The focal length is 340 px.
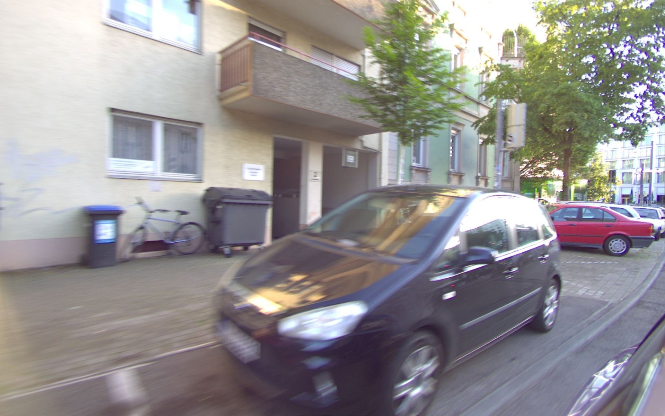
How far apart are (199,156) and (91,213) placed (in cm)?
265

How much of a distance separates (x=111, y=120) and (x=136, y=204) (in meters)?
1.69

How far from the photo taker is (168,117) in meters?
7.37

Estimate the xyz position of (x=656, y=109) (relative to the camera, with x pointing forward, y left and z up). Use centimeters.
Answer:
(1473, -1406, 390)

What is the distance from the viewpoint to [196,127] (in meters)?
8.07

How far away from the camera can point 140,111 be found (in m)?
6.95

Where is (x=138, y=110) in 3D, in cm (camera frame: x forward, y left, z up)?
(691, 382, 181)

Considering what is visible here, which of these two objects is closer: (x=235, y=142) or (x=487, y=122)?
(x=235, y=142)

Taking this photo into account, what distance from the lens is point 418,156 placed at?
601 inches

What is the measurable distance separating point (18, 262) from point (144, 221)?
195cm

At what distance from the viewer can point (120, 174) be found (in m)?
6.78

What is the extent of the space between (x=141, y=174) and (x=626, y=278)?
988cm

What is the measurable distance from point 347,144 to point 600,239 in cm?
791

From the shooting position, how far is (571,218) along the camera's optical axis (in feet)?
33.5

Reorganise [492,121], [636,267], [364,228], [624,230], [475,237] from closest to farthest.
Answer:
[475,237] < [364,228] < [636,267] < [624,230] < [492,121]

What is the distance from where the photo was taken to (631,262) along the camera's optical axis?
8434 millimetres

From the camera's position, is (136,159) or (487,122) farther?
(487,122)

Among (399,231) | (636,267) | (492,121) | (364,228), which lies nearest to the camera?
(364,228)

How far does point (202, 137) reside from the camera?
7889 mm

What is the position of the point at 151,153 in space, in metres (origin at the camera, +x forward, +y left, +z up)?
(7.39, 3.80, 1.04)

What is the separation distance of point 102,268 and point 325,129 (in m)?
6.80

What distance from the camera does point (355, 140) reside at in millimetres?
11443

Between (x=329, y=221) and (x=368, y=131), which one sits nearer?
(x=329, y=221)
